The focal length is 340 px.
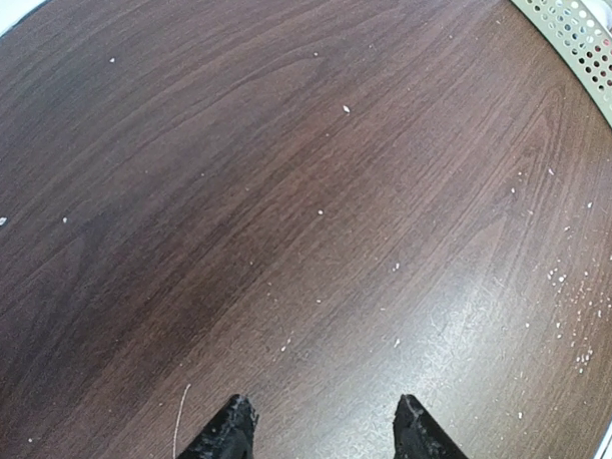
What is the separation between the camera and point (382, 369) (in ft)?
0.618

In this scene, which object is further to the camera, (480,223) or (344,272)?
(480,223)

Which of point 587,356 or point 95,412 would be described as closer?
point 95,412

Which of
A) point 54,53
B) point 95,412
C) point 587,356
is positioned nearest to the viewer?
point 95,412

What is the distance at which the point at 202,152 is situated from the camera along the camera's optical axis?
19.9 cm

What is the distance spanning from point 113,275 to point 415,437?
17.5 centimetres

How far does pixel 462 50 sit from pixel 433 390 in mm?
297

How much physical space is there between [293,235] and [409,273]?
3.03 inches

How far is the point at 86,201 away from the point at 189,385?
4.95 inches

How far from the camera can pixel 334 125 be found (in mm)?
220

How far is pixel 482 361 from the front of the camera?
20.1 cm

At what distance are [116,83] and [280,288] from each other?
0.183 metres

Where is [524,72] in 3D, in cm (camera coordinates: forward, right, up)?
(28.7, 23.6, 17.3)

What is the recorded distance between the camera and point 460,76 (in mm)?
260

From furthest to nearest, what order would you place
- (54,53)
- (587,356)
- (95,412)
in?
1. (587,356)
2. (54,53)
3. (95,412)

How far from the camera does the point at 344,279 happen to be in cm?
19.7

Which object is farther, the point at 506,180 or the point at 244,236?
the point at 506,180

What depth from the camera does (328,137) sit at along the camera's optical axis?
21.7cm

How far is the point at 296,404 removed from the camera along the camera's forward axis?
175 millimetres

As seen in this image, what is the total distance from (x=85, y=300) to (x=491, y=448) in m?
0.293

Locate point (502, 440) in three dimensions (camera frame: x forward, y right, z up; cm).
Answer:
(19.0, 14.7, -15.9)

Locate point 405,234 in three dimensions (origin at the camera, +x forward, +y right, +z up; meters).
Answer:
(0.212, 0.064, -0.003)

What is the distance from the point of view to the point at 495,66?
27.6cm
